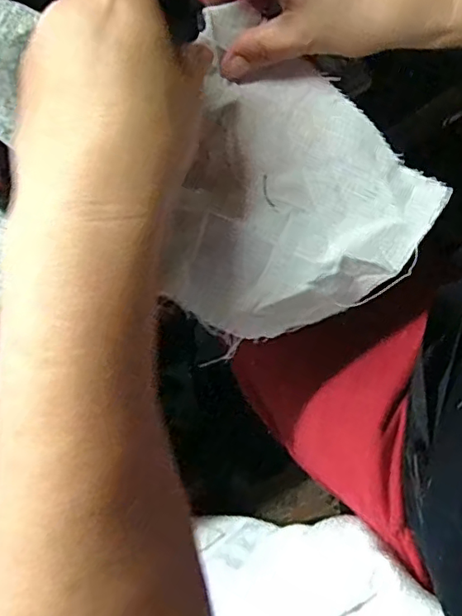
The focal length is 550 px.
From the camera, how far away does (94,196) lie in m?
0.179

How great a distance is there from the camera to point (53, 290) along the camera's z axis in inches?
7.01

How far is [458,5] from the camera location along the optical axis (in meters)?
0.217

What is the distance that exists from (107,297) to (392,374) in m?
0.306

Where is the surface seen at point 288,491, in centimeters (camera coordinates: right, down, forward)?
(6.3, 17.6, 57.3)

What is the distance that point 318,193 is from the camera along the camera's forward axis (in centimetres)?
26.5

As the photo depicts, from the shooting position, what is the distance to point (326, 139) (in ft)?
0.891

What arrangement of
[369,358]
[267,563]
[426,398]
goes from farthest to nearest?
[267,563] → [369,358] → [426,398]

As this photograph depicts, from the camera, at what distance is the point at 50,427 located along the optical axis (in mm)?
184

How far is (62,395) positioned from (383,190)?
0.168 m

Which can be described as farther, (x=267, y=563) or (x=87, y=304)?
(x=267, y=563)

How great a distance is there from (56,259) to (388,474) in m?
0.339

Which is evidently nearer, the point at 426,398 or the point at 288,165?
the point at 288,165

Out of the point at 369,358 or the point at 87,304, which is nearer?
the point at 87,304

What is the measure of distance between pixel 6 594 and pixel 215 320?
0.106 meters

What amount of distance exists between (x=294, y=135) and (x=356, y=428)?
25.6 cm

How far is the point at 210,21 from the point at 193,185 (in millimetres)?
89

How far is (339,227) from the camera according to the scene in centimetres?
25.1

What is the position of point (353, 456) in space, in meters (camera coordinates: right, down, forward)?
(0.101, 0.115, 0.446)

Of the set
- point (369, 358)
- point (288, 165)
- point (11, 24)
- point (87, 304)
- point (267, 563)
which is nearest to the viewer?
point (87, 304)

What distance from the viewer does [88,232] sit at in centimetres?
17.8

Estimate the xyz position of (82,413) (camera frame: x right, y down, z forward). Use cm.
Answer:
(-4.3, 3.0, 18.3)

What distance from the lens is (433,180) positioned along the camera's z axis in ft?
0.831
